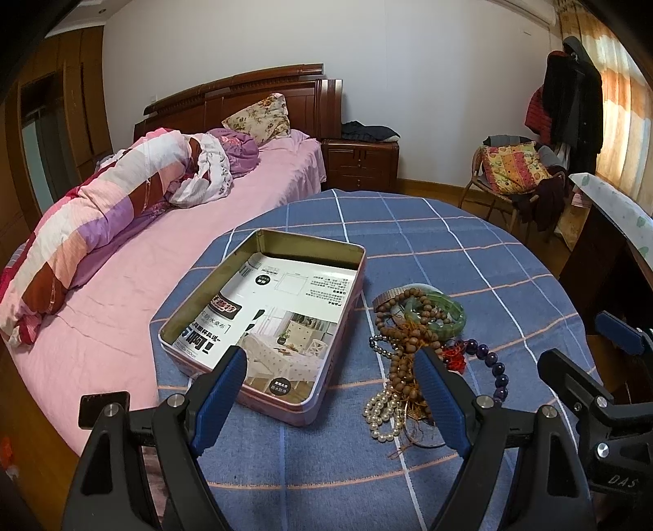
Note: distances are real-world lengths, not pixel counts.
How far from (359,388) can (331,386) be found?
2.5cm

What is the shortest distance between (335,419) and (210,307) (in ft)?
0.578

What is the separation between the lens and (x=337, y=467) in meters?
0.152

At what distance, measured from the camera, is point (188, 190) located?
82.9 centimetres

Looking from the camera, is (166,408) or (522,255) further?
(522,255)

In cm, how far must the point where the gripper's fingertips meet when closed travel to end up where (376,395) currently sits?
10.4

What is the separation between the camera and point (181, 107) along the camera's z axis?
152.6cm

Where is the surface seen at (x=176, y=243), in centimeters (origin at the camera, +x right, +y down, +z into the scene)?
(-46.4, -11.8, 66.0)

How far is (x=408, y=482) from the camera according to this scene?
0.456ft

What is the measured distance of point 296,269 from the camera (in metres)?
0.325

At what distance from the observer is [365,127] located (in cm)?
167.8

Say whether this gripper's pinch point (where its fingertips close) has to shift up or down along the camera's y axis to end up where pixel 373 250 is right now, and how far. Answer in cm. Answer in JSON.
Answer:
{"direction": "up", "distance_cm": 8.0}

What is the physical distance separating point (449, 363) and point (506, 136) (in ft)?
5.769

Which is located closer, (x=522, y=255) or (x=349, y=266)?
(x=349, y=266)

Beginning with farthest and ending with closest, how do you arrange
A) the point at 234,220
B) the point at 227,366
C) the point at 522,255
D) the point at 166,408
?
1. the point at 234,220
2. the point at 522,255
3. the point at 227,366
4. the point at 166,408

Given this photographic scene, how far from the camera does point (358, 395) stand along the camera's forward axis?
205 millimetres

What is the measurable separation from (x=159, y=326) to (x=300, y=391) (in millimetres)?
190

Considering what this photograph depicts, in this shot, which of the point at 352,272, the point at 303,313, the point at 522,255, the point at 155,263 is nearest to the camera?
the point at 303,313

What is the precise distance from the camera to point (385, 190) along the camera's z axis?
1716 millimetres

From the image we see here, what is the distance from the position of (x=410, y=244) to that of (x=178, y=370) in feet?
1.148

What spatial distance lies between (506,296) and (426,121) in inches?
78.65

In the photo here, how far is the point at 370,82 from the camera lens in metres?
1.492

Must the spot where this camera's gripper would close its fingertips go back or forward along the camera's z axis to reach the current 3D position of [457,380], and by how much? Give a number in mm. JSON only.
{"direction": "back", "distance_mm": 49}

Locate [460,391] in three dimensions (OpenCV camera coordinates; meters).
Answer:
(0.047, 0.039, 0.075)

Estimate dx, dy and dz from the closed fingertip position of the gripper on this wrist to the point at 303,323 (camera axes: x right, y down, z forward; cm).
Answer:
(-2.7, 0.8, 13.1)

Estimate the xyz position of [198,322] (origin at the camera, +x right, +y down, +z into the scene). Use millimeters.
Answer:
(-138, 43, 239)

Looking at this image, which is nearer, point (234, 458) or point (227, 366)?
point (227, 366)
